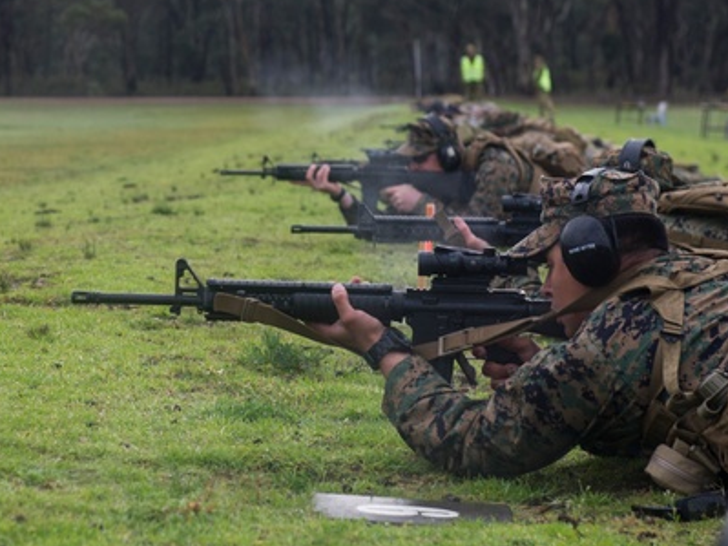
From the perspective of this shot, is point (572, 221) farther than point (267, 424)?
No

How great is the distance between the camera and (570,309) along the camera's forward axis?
308 inches

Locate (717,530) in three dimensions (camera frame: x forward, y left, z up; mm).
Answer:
(6993, -1389, -1016)

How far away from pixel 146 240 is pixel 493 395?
9.71 meters

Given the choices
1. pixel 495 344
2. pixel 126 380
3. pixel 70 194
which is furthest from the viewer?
pixel 70 194

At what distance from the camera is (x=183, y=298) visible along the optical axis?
27.3 ft

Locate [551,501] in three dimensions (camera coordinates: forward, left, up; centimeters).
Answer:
(767, -82, -100)

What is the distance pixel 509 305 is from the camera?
8124mm

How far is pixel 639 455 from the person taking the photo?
7.96 m

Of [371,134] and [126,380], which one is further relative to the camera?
[371,134]

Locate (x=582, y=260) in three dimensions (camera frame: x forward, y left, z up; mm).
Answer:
(7489, -927, 55)

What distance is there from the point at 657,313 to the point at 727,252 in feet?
3.67

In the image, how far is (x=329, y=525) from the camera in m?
7.01

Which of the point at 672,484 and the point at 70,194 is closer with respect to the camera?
the point at 672,484

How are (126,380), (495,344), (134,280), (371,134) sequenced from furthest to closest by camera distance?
1. (371,134)
2. (134,280)
3. (126,380)
4. (495,344)

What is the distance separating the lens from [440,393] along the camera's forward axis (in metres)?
7.86

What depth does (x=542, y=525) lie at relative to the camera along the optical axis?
711 cm

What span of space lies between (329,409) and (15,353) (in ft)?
7.47

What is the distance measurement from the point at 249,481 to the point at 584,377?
1.61m

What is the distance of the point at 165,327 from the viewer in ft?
40.4

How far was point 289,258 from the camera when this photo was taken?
16057 mm

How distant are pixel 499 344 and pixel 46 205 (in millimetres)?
14641

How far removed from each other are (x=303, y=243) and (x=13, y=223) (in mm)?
4043
